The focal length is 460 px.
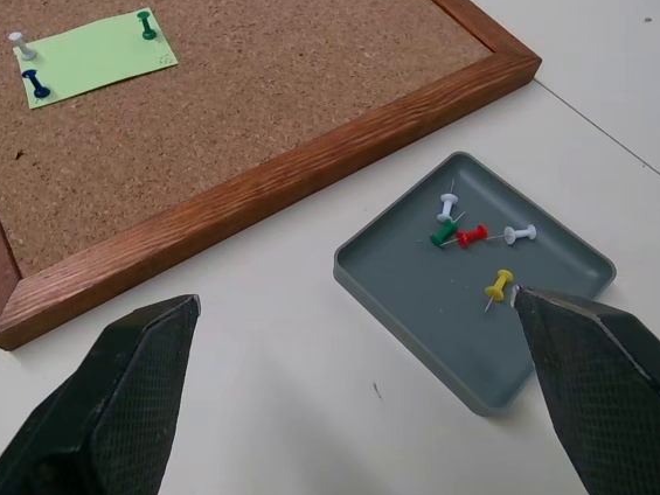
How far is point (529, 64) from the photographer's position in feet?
0.86

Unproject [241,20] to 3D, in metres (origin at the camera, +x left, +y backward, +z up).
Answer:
(0.051, -0.261, 0.129)

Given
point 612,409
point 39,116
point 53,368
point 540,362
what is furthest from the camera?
point 39,116

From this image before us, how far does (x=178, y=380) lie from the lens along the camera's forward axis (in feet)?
0.29

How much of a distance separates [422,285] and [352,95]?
10.5 cm

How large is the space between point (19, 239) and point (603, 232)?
275 millimetres

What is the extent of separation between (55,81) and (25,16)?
0.192 ft

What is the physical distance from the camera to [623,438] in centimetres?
6.8

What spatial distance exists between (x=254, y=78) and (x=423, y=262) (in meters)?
0.13

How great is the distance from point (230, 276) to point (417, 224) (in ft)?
0.30

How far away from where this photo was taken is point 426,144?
24.9 cm

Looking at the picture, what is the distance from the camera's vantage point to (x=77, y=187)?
20.3 cm

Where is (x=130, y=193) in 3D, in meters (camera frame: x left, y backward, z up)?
(0.090, -0.203, 0.024)

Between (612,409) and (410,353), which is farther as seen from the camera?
(410,353)

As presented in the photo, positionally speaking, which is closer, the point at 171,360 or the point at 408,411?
the point at 171,360

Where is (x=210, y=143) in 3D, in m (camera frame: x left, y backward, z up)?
(0.057, -0.218, 0.050)

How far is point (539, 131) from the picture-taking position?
0.872ft

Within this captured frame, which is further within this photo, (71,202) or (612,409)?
(71,202)

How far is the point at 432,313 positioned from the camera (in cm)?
20.3

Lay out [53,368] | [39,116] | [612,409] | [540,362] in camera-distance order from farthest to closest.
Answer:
[39,116] → [53,368] → [540,362] → [612,409]

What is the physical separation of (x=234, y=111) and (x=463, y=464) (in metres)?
0.19

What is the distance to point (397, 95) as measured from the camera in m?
0.24

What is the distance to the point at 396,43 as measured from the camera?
26.1 cm
